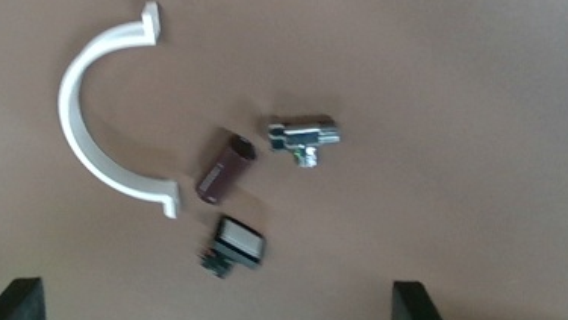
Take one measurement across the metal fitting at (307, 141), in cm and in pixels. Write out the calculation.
Real size ≈ 5.9 cm
Opposite edges: (270, 145), (340, 139)
Size in pixels = √((340 − 270)² + (145 − 139)²) = 70 px
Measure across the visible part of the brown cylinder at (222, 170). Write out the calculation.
Real size ≈ 6.7 cm
Opposite edges: (200, 197), (248, 141)
Size in pixels = √((248 − 200)² + (197 − 141)²) = 74 px
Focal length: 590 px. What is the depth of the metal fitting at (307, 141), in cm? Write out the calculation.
Depth = focal length × real size / size in pixels = 590 × 5.9 / 70 = 49.7 cm
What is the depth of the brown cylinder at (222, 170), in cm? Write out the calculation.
Depth = focal length × real size / size in pixels = 590 × 6.7 / 74 = 53.4 cm
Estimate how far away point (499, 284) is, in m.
0.578
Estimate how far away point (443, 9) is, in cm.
45.7
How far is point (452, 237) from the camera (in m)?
0.556
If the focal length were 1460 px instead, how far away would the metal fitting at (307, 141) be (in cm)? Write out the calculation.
Depth = focal length × real size / size in pixels = 1460 × 5.9 / 70 = 123.1 cm
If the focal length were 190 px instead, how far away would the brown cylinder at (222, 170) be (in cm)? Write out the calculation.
Depth = focal length × real size / size in pixels = 190 × 6.7 / 74 = 17.2 cm
